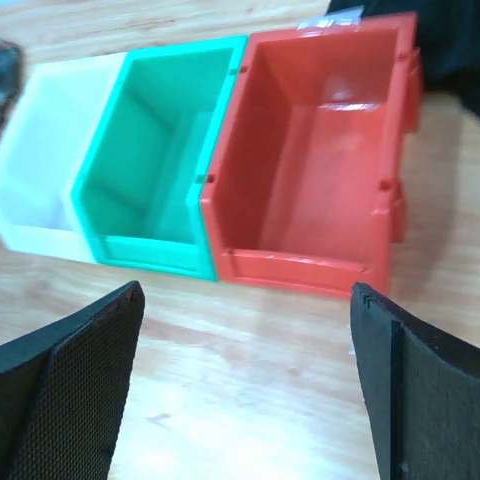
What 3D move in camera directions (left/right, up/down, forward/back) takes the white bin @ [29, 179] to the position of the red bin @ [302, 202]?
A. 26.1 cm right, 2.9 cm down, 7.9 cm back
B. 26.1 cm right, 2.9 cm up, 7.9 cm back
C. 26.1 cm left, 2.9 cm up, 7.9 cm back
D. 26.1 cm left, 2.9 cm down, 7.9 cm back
A
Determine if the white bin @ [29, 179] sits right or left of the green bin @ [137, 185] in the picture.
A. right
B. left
B
